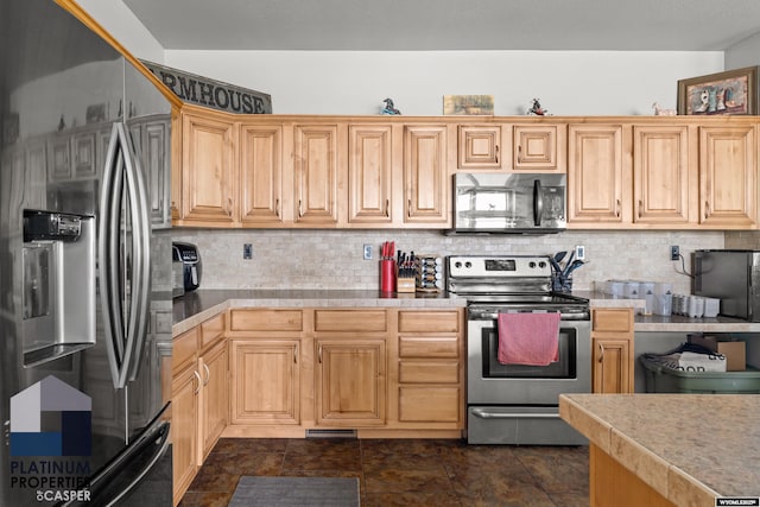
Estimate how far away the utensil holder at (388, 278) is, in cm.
365.0
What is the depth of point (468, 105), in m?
3.793
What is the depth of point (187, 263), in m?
3.427
